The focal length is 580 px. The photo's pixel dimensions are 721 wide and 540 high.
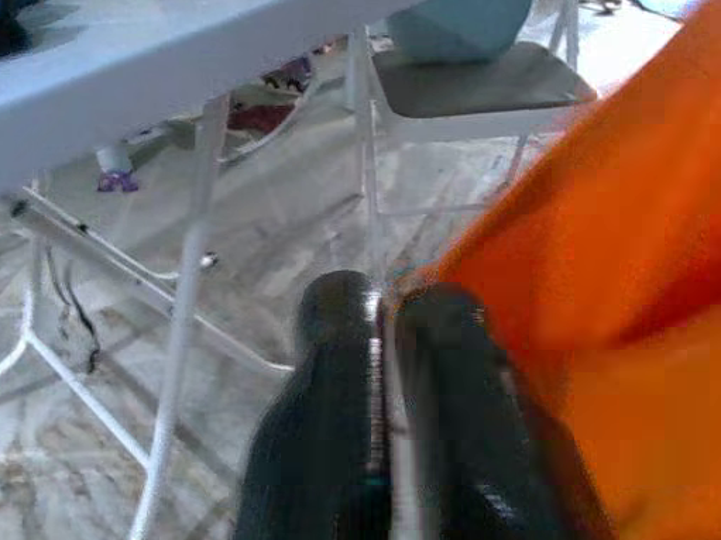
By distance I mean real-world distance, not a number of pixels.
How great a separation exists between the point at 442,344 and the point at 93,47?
1.011 feet

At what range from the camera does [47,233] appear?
0.567m

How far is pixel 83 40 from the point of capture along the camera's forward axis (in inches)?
12.52

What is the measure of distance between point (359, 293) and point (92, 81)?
0.827 feet

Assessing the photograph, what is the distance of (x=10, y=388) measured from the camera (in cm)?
102.7

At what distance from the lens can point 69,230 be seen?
585mm

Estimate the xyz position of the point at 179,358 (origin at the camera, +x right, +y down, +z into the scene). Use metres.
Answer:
(-0.227, 0.112, 0.717)

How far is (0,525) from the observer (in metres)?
0.851

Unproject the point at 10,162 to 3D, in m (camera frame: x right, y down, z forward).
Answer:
(-0.165, -0.051, 0.269)

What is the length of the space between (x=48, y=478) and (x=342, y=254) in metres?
0.689

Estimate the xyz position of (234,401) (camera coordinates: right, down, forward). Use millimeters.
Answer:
(-218, 228, 990)

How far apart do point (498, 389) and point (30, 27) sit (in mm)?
379

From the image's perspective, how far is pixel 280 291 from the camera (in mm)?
1184

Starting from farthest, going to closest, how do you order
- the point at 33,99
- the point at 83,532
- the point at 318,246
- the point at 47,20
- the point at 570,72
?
the point at 318,246
the point at 570,72
the point at 83,532
the point at 47,20
the point at 33,99

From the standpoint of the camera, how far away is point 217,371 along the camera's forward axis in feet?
3.407

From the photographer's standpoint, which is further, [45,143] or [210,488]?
[210,488]

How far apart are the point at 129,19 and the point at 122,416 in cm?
80.1

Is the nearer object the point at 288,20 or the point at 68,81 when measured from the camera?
the point at 68,81

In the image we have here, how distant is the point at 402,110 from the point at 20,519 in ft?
2.873

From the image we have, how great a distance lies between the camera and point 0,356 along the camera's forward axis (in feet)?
3.572

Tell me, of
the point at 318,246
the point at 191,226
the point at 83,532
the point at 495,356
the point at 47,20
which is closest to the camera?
the point at 495,356

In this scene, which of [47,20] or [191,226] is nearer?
[47,20]

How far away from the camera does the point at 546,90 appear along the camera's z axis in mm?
985
